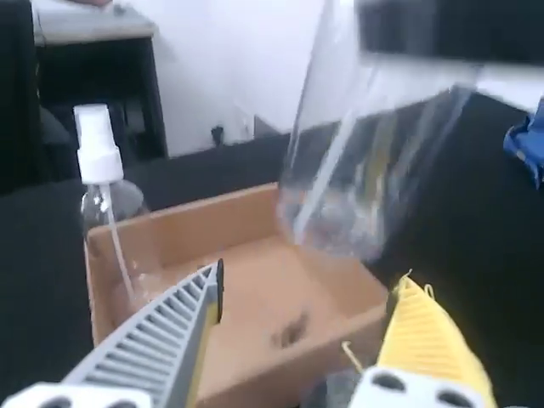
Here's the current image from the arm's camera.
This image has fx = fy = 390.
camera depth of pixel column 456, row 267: 32.6cm
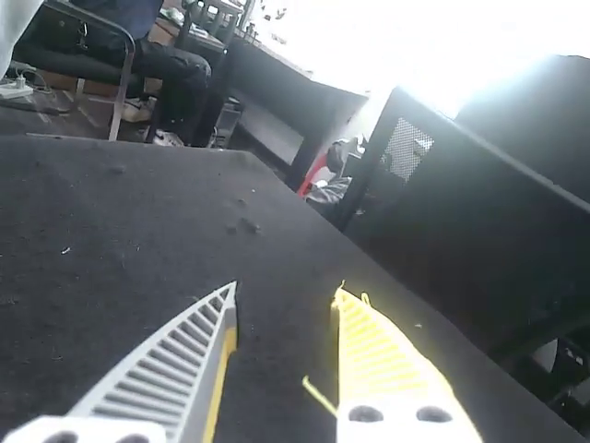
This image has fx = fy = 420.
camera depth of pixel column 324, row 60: 206.2cm
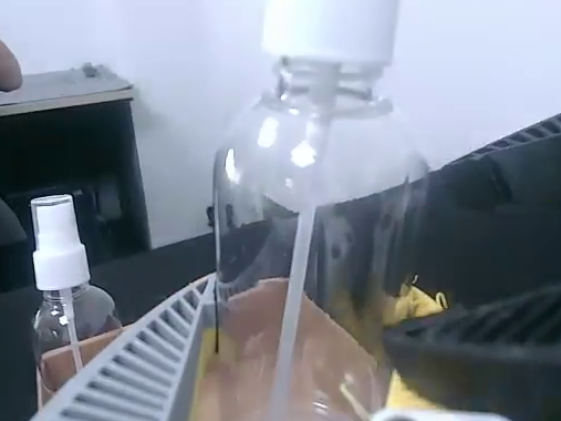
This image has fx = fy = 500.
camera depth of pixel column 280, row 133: 10.4cm
